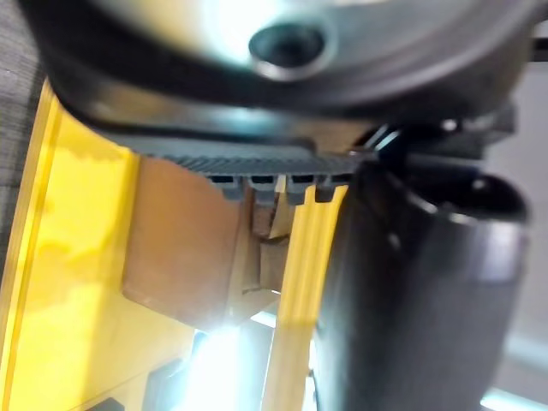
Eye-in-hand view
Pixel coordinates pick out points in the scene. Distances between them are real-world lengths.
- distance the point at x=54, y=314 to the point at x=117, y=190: 10.7 inches.
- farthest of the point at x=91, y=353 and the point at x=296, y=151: The point at x=91, y=353.
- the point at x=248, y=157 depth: 2.7 inches.
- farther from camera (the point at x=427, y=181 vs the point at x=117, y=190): The point at x=117, y=190.
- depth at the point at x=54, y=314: 19.4 inches.
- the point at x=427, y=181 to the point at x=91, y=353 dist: 30.4 inches.
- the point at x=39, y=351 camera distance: 18.9 inches.
